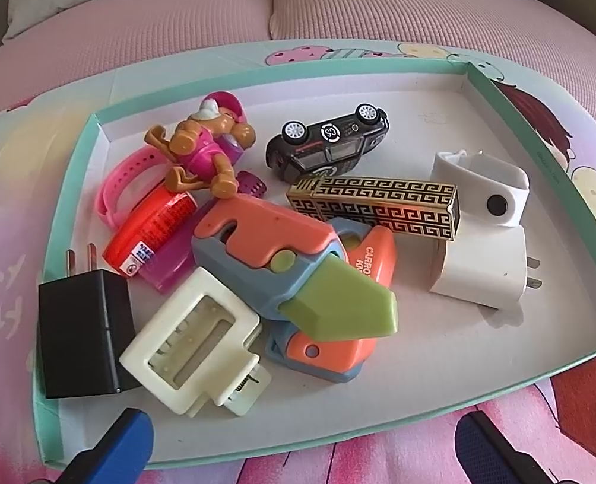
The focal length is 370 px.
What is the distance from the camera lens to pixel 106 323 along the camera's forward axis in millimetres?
126

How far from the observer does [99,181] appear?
22.1 centimetres

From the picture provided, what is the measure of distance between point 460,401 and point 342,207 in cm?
10.1

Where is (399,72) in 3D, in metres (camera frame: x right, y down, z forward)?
(0.074, -0.131, 0.248)

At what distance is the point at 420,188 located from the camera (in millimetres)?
145

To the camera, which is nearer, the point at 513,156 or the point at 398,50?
the point at 513,156

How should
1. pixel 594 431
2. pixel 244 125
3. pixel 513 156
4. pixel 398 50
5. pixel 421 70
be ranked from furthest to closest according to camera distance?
1. pixel 398 50
2. pixel 421 70
3. pixel 513 156
4. pixel 244 125
5. pixel 594 431

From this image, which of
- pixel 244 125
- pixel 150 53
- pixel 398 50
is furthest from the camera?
pixel 150 53

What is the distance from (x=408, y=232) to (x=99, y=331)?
0.135 m

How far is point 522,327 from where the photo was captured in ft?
0.495

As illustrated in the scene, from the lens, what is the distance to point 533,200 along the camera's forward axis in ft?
0.646

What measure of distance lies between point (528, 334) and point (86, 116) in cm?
35.9

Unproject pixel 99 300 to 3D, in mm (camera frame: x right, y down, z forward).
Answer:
(-78, 20, 128)

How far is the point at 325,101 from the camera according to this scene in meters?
0.252

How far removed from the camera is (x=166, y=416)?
0.137 m

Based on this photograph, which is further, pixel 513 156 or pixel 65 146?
pixel 65 146

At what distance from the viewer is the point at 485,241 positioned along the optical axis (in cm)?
14.7

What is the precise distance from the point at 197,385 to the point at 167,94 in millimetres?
198

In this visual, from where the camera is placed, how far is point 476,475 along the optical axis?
0.260 ft

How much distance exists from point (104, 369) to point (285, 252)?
8.3 centimetres

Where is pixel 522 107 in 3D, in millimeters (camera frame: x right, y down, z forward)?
(188, -124, 255)

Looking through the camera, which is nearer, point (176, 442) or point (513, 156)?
point (176, 442)
